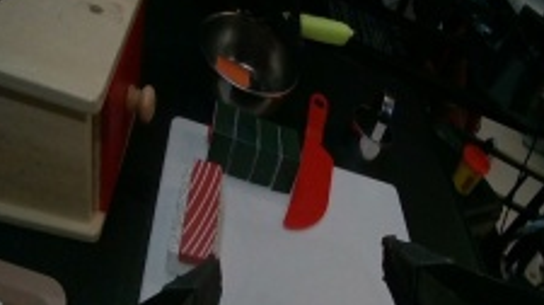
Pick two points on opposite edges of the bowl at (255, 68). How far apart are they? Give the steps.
True span: about 11.5 cm
Edges: (235, 12), (269, 110)
Span in pixels = sqrt((269 - 235)^2 + (110 - 12)^2) = 104 px
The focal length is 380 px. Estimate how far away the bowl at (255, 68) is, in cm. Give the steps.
Distance from the camera = focal length * true span / span in pixels = 380 * 11.5 / 104 = 42.0 cm
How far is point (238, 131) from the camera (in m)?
0.356
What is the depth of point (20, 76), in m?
0.213
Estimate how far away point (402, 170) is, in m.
0.493
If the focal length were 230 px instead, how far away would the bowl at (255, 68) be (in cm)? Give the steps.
Distance from the camera = focal length * true span / span in pixels = 230 * 11.5 / 104 = 25.4 cm
